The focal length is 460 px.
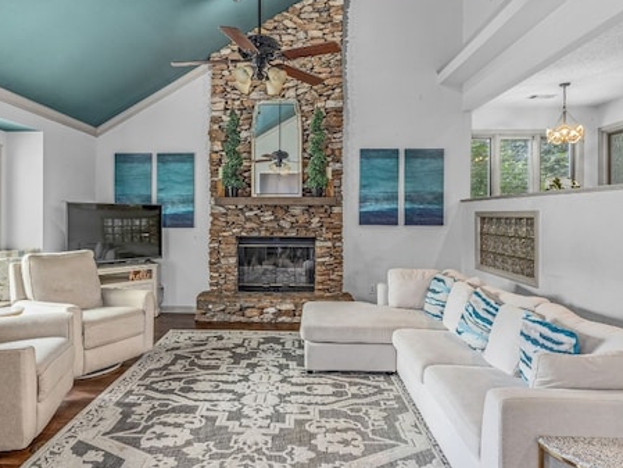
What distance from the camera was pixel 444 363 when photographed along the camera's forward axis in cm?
305

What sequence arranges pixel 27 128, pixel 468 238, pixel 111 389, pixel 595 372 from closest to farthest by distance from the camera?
pixel 595 372, pixel 111 389, pixel 27 128, pixel 468 238

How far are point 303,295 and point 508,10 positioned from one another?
3.78 meters

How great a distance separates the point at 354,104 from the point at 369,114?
0.78 feet

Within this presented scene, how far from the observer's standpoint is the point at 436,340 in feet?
11.3

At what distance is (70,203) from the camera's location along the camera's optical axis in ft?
16.8

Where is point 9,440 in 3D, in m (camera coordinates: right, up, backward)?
(-1.65, -1.13, -2.48)

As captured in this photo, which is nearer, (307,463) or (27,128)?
(307,463)

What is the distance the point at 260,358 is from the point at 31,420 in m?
2.06

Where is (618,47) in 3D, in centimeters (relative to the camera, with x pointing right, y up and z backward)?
(293, 179, -457)

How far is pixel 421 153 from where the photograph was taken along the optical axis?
6.11 metres

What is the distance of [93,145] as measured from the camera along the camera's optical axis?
607cm

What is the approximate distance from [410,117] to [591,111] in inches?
123

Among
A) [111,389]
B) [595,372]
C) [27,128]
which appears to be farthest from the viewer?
[27,128]

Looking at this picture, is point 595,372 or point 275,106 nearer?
point 595,372

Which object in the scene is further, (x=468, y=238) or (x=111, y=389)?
(x=468, y=238)

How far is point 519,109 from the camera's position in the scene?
724cm

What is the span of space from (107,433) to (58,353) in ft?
1.99

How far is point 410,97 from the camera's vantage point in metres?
6.08

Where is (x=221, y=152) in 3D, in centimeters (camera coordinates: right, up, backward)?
(-121, 109, -605)

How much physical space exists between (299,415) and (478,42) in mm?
3806

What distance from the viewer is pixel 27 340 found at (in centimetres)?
308

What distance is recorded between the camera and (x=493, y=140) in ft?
24.4
